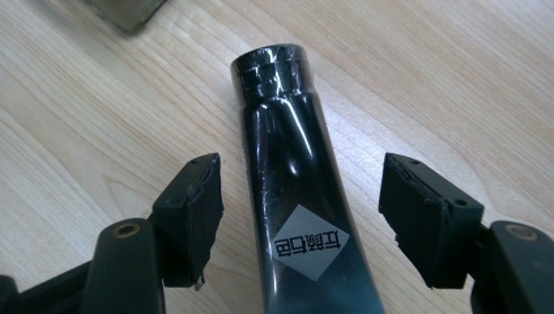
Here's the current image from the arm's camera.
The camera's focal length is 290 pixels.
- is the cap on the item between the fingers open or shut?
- shut
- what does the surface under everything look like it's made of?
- It looks like light wood or a wood-grain laminate.
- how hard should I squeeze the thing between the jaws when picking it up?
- gently, it may squash
- How far is the black squeeze tube near 288,151 to the spot at pixel 295,195? (Unit: centimetres)
- 2.0 cm
